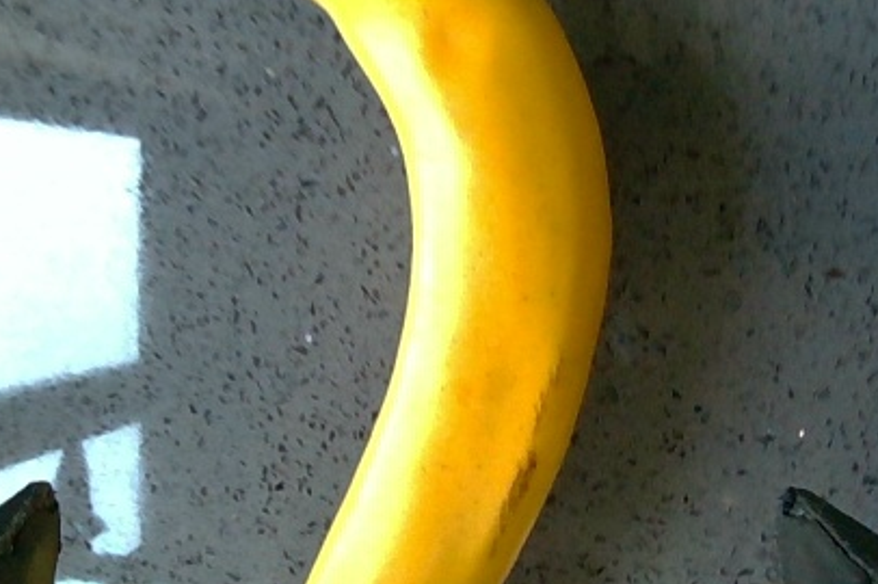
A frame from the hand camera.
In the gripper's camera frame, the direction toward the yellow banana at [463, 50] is up.
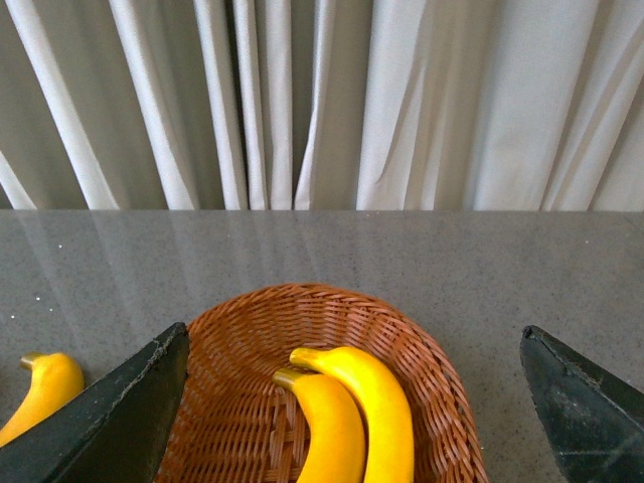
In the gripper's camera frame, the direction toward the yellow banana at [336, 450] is down.
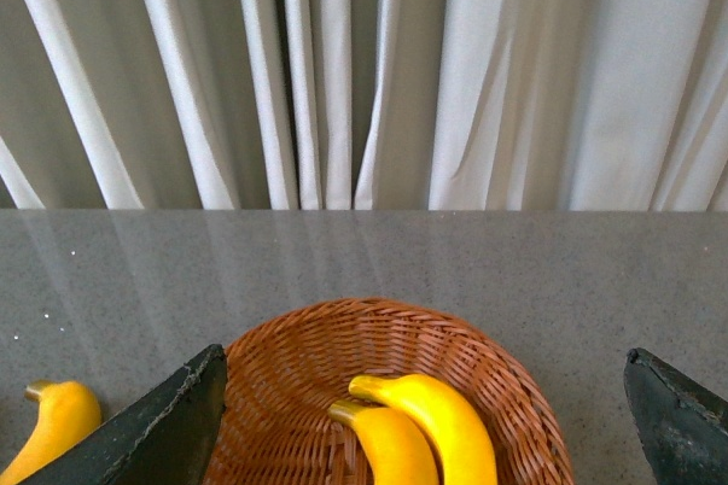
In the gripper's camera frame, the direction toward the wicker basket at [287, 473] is down.
